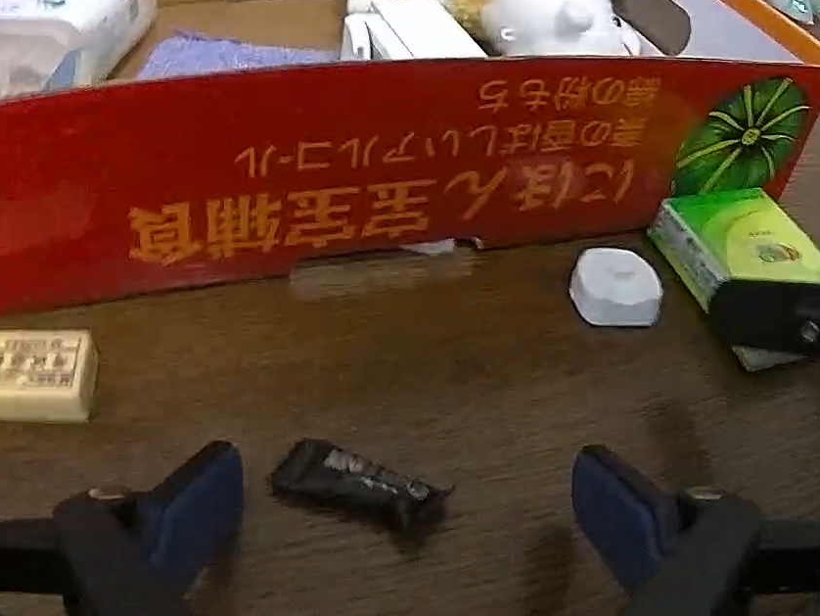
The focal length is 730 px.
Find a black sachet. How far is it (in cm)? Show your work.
Pixel: (362, 485)
Endpoints: (278, 462), (444, 511)
Size in pixels = sqrt((444 - 278)^2 + (511 - 462)^2) = 173 px
Physical size ≈ 4.0 cm
Distance = focal length * physical size / size in pixels = 730 * 4.0 / 173 = 16.9 cm
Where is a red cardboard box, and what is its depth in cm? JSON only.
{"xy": [318, 201], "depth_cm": 19.4}
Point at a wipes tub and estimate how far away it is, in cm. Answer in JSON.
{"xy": [64, 24], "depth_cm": 24.1}
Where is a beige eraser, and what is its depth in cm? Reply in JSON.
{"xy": [34, 377], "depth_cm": 16.1}
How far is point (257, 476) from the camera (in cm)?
16.5
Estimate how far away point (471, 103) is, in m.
0.185
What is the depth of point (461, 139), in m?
0.193
